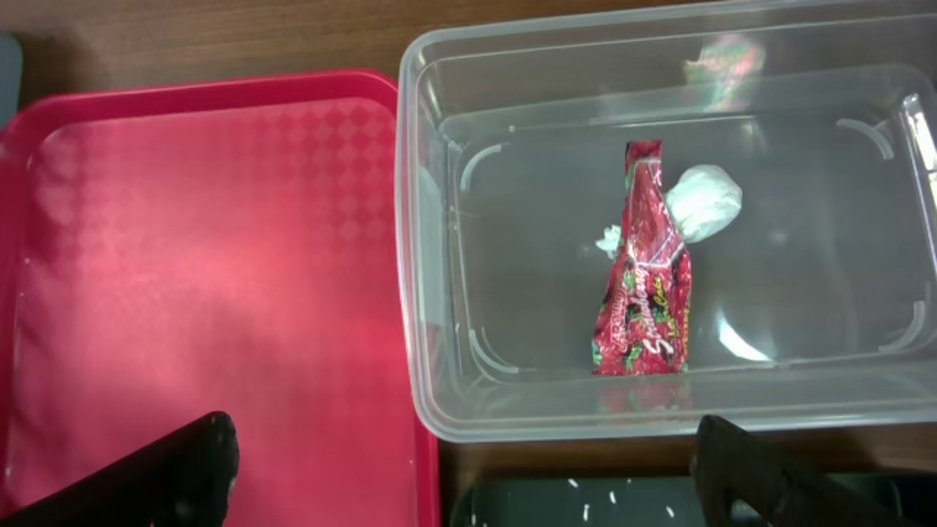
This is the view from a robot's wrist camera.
| closer to camera (the red tray vs the white tissue near column 704, row 198) | The white tissue. |
| the white tissue near column 704, row 198 breadth | 0.041 m. |
| range to the red wrapper | 0.270 m. |
